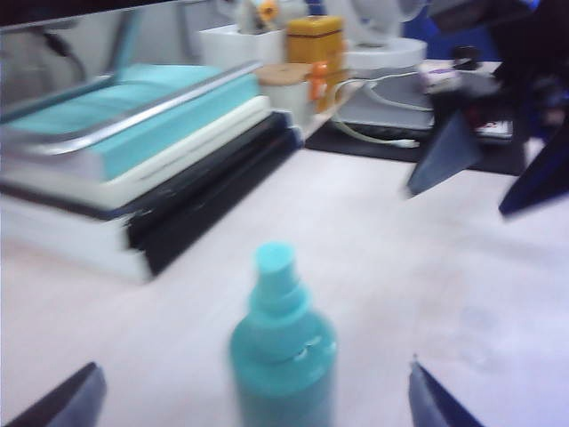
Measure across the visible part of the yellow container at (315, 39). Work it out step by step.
Actual size ≈ 9.5 cm
Edges: (287, 44), (343, 44)
Size in the image = 343 - 287 = 56 px
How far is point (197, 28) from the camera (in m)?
0.703
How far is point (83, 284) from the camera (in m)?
0.325
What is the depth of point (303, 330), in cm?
15.6
